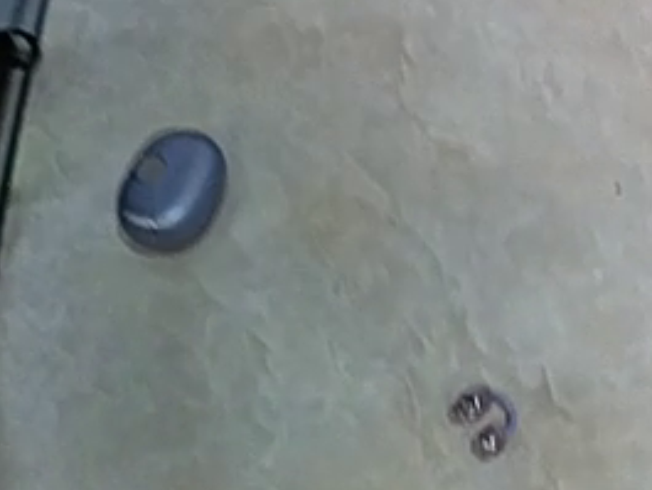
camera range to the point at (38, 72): 48 centimetres
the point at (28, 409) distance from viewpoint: 36 centimetres
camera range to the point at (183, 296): 39 centimetres
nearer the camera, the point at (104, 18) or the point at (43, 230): the point at (43, 230)
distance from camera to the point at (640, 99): 44 centimetres
